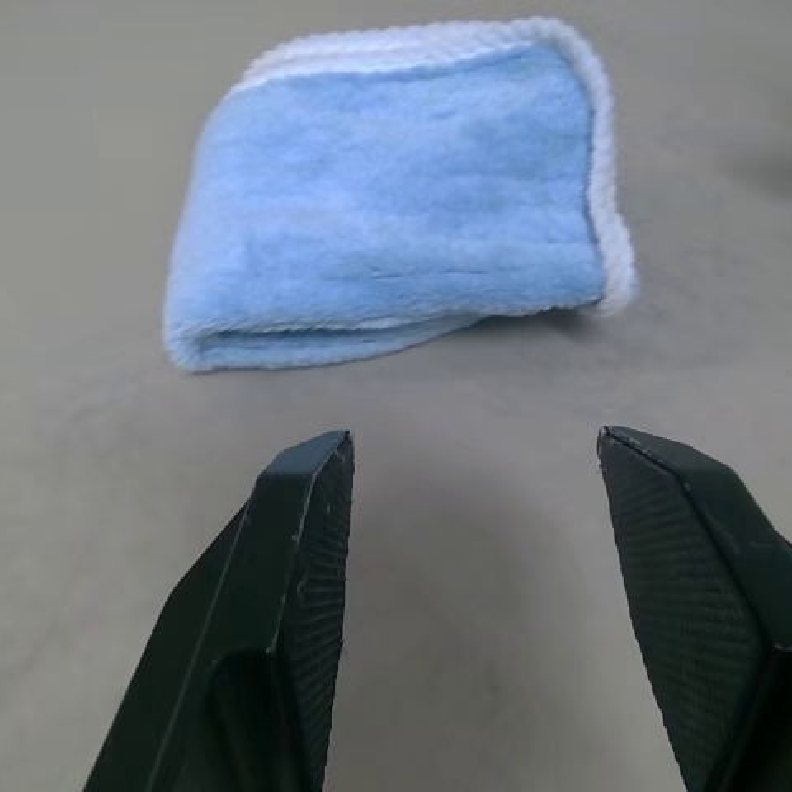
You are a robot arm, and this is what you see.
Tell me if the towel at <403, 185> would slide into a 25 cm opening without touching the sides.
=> yes
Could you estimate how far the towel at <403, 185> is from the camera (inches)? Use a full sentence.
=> The towel at <403, 185> is at a depth of 7.9 in.
